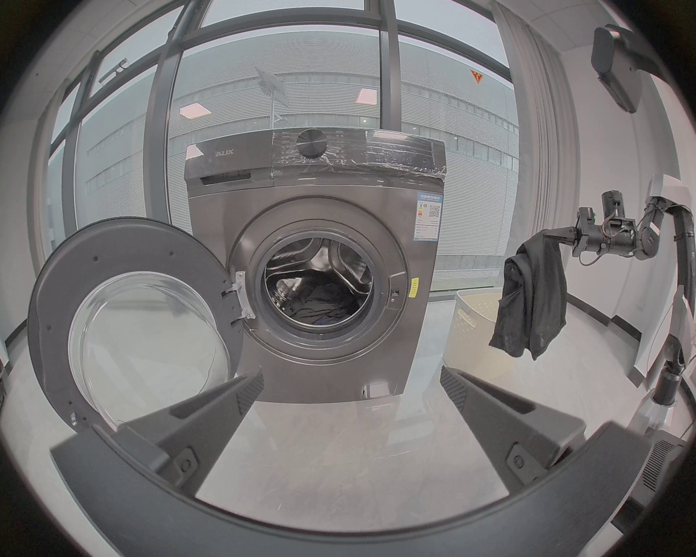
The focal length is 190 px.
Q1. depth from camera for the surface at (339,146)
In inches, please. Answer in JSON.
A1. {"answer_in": 12.8}

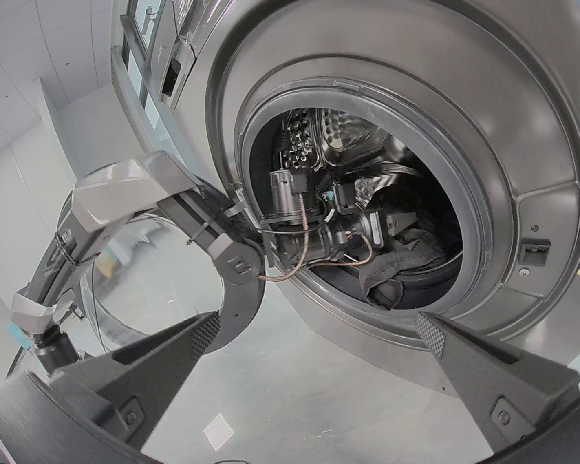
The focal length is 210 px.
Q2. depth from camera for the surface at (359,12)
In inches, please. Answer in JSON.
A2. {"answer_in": 3.1}

